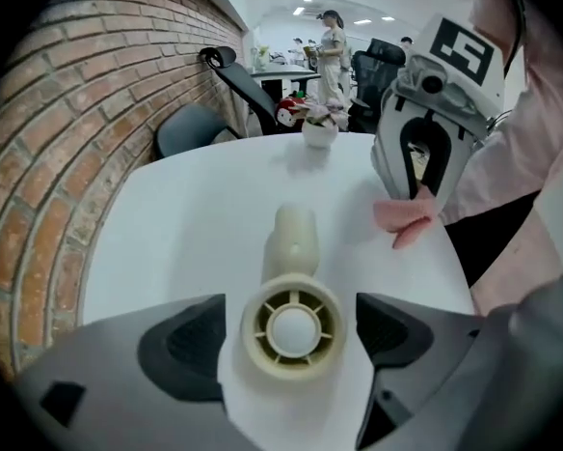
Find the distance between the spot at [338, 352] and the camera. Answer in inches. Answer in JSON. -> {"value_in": 2.8}
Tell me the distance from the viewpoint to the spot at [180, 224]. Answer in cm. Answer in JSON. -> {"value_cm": 17.6}
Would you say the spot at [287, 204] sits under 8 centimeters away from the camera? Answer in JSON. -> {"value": false}
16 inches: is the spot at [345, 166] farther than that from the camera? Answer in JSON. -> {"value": false}
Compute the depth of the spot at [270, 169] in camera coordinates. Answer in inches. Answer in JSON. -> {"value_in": 8.4}
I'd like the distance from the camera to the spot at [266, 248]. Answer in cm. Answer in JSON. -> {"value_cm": 15.2}
